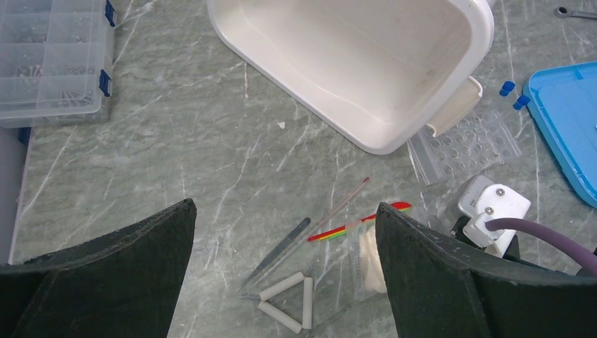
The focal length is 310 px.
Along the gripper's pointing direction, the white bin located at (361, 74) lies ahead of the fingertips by 33 cm.
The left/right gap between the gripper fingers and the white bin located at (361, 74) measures 10 cm to the right.
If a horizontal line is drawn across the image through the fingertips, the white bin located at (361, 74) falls above it.
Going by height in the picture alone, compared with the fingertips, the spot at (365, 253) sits lower.
